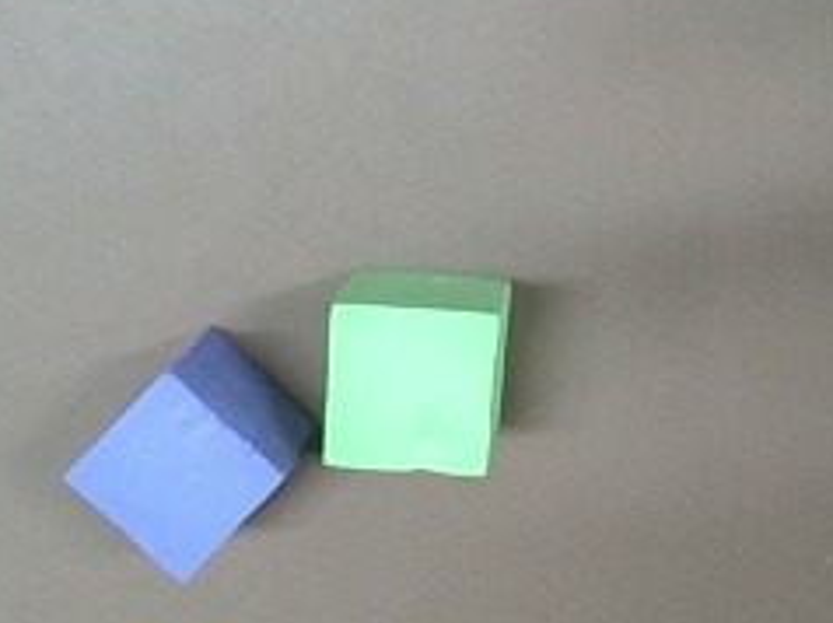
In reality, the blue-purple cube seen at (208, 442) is 79 mm wide.
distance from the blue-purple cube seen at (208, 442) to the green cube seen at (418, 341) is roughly 86 mm
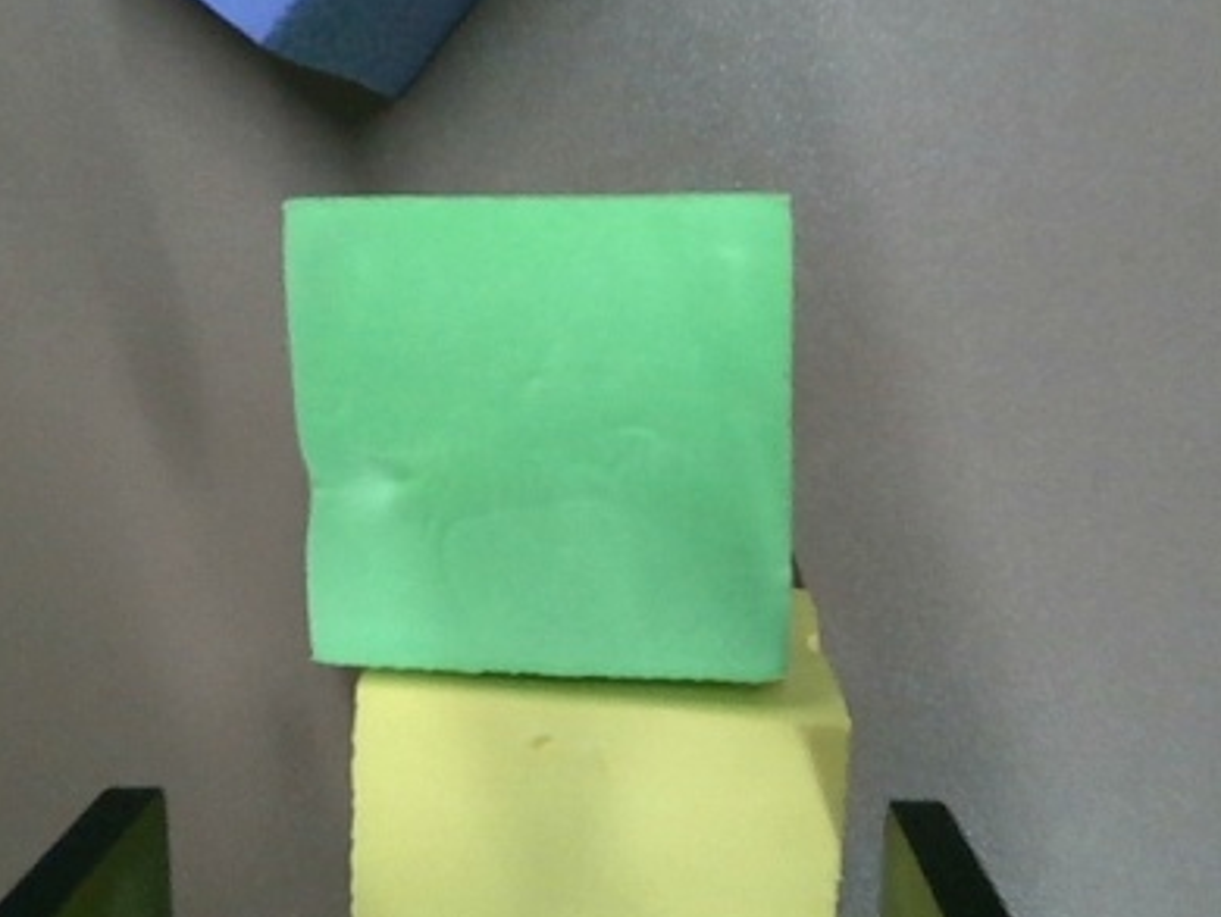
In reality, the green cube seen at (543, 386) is 59 mm wide.
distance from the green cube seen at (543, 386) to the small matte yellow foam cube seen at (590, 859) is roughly 61 mm
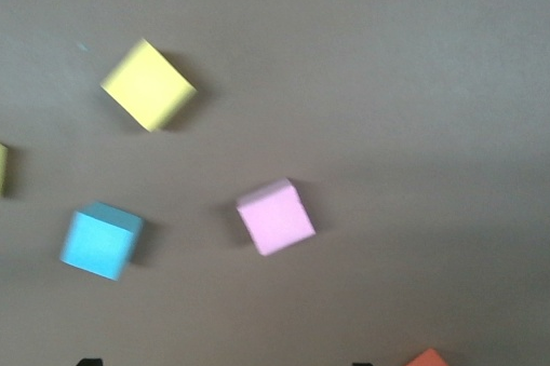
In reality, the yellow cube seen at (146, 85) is 69 mm wide.
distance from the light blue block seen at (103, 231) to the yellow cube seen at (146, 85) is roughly 161 mm
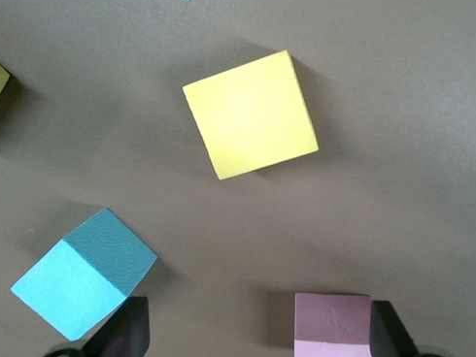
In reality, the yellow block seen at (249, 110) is 64 mm wide.
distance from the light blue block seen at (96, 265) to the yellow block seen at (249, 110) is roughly 153 mm
